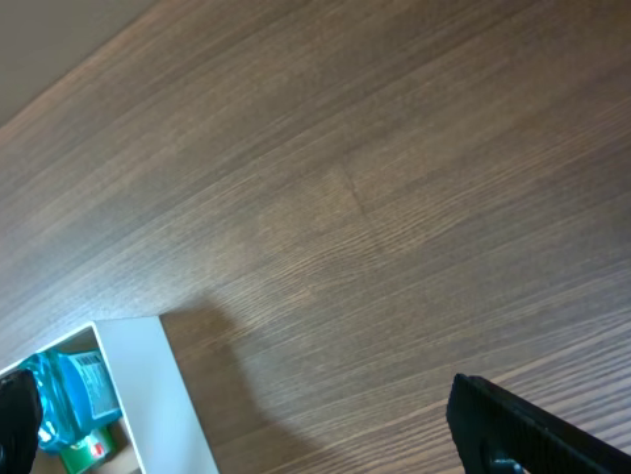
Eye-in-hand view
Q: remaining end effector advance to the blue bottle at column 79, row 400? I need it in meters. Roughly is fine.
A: About 0.18 meters, forward only.
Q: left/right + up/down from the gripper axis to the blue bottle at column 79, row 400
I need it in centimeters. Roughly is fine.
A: You'd move 14 centimeters to the left and 19 centimeters down.
